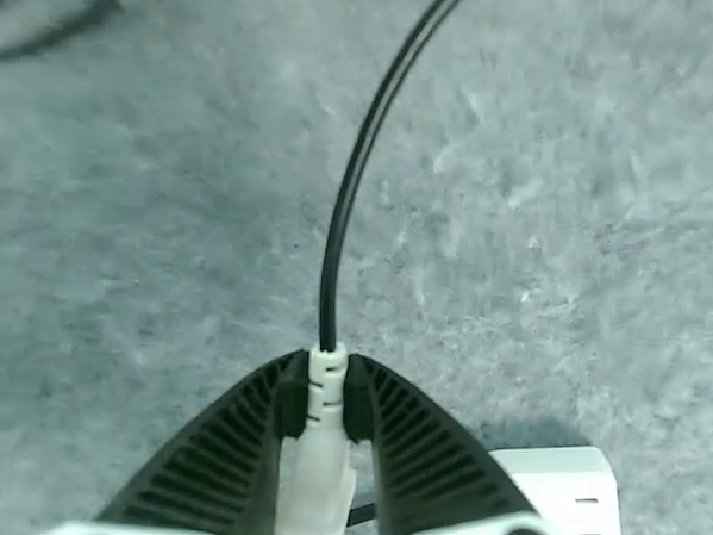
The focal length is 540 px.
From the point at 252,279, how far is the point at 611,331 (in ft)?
0.410

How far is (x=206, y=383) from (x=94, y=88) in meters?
0.118

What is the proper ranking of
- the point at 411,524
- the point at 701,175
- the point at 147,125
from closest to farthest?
the point at 411,524 < the point at 701,175 < the point at 147,125

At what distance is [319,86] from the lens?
0.622ft

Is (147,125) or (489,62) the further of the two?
(147,125)

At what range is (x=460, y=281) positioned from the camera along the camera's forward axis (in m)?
0.184

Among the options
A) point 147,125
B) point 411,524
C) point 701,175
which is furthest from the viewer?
point 147,125

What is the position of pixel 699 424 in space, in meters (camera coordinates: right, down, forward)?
(0.112, 0.051, 0.173)

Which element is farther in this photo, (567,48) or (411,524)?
(567,48)

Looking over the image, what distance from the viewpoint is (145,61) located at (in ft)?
0.660

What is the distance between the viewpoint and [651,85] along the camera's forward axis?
170 mm

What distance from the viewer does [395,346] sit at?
7.47 inches

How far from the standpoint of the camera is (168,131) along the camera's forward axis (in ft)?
0.658

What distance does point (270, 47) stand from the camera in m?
0.193

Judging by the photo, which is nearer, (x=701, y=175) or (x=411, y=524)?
(x=411, y=524)

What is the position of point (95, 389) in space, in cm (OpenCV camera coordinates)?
(-10.1, 4.7, 21.1)

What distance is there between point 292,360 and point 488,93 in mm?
112

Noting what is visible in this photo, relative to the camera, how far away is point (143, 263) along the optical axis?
20.5 cm

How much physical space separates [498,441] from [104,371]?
0.491ft

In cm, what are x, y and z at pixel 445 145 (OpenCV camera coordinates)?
(3.0, -4.1, 18.2)

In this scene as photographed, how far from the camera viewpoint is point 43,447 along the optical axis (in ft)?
0.712

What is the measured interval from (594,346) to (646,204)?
0.161ft

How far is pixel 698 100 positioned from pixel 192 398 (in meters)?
0.202
